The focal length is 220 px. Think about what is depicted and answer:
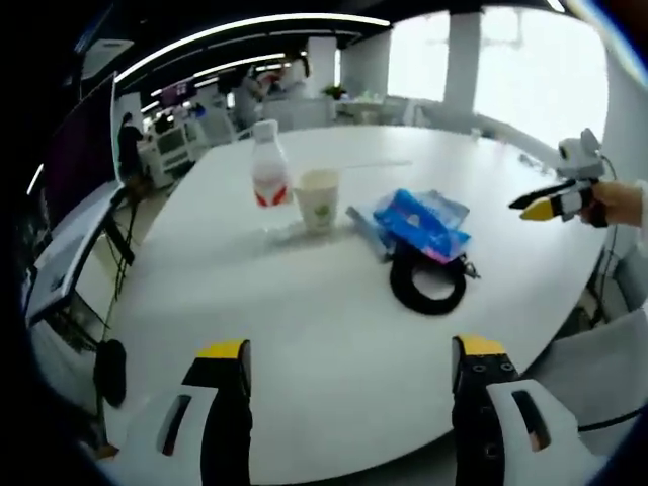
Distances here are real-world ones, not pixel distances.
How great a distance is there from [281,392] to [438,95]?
3.680 m

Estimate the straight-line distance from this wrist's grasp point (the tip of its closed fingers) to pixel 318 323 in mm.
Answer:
109

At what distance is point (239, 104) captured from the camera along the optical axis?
1.896 meters

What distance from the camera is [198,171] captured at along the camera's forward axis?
1.989 feet

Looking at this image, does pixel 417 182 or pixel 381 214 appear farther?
pixel 417 182

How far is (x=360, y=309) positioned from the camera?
0.786ft

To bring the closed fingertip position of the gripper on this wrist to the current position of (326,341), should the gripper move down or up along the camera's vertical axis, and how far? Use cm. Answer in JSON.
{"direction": "down", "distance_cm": 4.6}

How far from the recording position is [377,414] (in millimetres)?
152

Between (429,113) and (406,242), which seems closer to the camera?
(406,242)

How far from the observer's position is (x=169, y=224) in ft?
1.215

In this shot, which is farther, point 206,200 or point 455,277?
point 206,200

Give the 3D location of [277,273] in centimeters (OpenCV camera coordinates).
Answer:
(-8.8, 3.3, 27.8)

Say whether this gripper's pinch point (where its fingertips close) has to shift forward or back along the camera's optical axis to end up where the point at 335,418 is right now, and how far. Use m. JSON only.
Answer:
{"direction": "forward", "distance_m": 0.026}

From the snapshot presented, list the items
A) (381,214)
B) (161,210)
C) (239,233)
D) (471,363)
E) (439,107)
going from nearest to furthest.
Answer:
(471,363) < (381,214) < (239,233) < (161,210) < (439,107)

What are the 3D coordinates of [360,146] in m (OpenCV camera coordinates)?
(0.061, -0.370, 0.709)

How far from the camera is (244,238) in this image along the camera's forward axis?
1.088 feet

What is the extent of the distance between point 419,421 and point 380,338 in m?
0.101

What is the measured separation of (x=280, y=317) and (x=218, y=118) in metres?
2.802

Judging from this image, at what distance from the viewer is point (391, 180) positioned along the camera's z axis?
494 mm

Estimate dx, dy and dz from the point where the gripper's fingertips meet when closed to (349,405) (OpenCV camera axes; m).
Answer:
(0.008, 0.093, 0.036)

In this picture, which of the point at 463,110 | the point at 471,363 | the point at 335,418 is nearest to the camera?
the point at 471,363

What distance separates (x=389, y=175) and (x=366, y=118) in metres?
2.889

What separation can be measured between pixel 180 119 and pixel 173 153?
908mm

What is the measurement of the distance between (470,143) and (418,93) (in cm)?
275.2

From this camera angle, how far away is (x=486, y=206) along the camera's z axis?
0.429 meters

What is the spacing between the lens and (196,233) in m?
0.344

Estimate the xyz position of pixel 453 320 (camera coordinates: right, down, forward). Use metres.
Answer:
(0.130, 0.085, 0.224)
